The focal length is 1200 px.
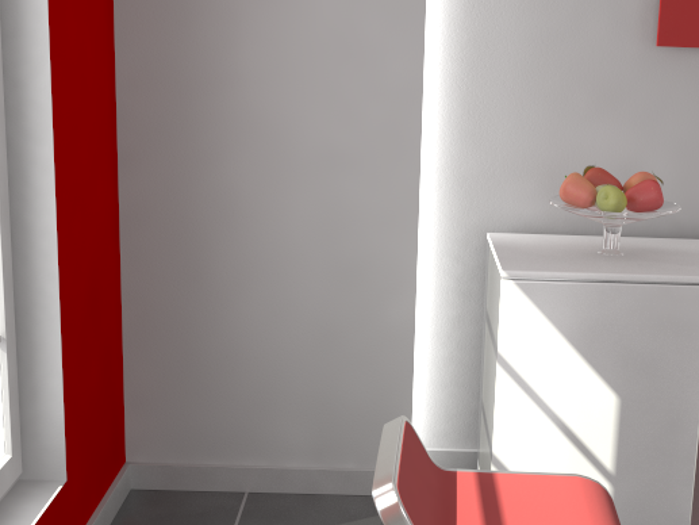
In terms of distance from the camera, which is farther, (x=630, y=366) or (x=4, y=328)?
(x=630, y=366)

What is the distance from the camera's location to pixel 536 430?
136 inches

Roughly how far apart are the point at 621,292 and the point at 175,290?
1.44 meters

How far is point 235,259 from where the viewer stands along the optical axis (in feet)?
12.7

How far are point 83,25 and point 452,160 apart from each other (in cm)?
127

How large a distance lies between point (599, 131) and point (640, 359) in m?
0.90

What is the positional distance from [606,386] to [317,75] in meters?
1.30

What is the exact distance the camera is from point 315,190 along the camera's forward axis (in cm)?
382

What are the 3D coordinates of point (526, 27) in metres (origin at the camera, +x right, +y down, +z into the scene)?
(0.58, -0.76, 3.90)

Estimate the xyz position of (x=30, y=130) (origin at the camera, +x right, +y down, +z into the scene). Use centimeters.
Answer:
(-81, -33, 313)

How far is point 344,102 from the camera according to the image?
12.3ft

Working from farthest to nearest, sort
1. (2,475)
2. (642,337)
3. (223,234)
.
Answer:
1. (223,234)
2. (642,337)
3. (2,475)

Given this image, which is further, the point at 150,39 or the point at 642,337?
the point at 150,39

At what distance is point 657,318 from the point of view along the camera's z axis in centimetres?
337

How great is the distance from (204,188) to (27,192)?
774mm

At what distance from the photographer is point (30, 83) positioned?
311 cm

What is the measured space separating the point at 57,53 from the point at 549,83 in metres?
1.60

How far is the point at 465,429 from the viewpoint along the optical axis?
4.18 metres

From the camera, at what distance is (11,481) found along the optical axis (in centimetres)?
319

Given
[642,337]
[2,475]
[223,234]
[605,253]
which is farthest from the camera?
[223,234]

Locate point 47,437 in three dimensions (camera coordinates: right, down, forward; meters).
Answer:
(-0.82, 0.48, 3.30)

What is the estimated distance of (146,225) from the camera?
387 cm

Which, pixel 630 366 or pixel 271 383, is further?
pixel 271 383
